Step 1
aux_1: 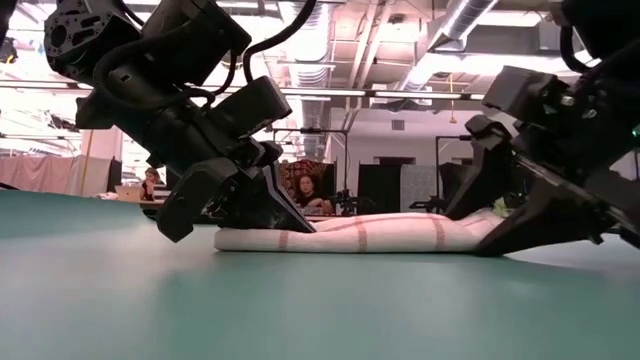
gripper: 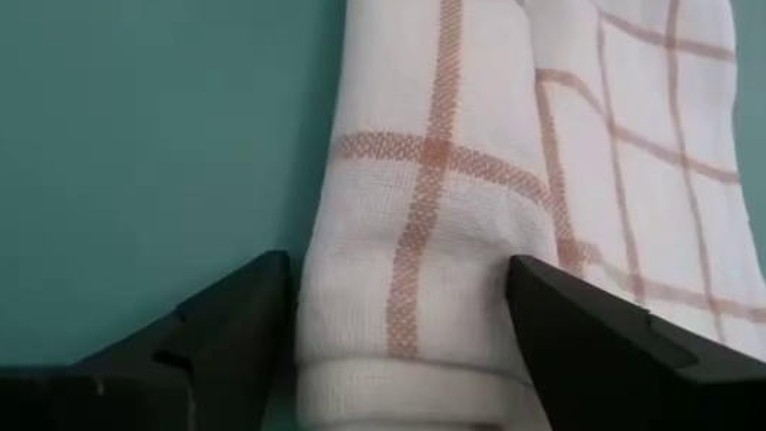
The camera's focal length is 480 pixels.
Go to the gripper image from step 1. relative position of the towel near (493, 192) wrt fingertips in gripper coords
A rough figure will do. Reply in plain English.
Should be 22 mm right, 19 mm up and 4 mm forward.
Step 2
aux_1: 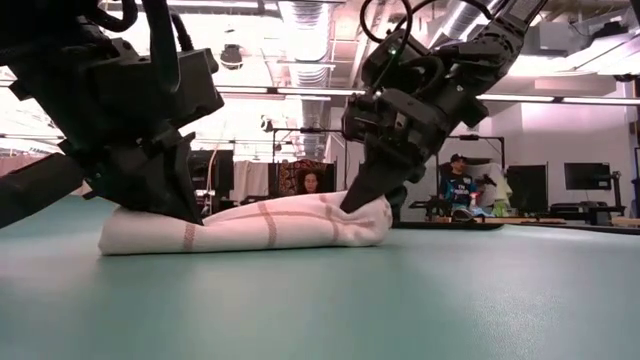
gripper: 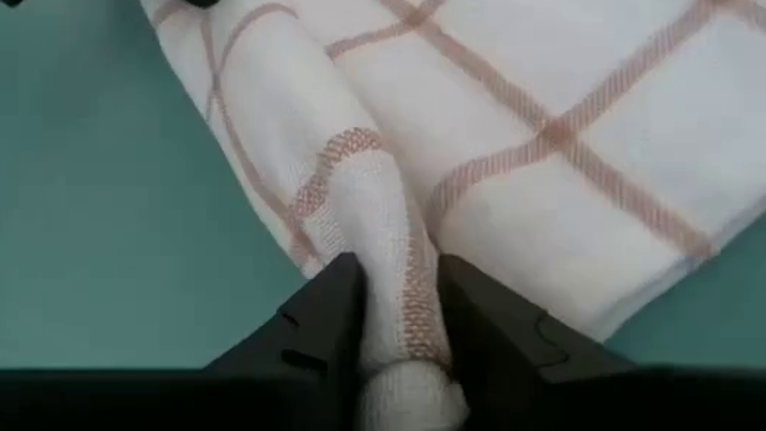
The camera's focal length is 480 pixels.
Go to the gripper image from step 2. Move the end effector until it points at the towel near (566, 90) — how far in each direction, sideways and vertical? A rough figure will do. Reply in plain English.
Move the gripper 49 mm right and 37 mm up.
